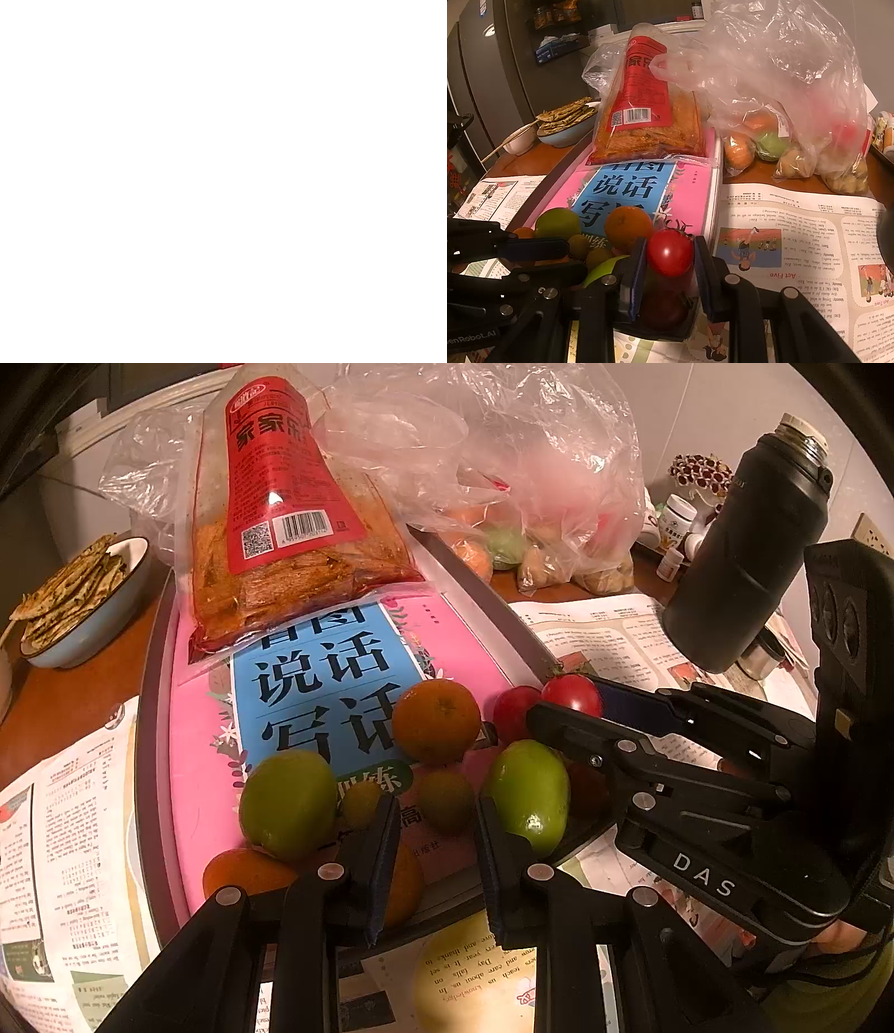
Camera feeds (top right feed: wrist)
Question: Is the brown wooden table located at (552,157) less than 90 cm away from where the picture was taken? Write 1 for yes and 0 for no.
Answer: 1

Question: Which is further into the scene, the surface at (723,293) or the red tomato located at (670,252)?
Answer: the red tomato located at (670,252)

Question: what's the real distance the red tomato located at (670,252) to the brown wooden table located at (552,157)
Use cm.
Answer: 39.0 cm

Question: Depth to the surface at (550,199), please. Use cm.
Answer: 24.3 cm

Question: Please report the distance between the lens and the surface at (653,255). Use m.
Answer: 0.106 m

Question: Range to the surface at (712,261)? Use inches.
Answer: 3.6 in

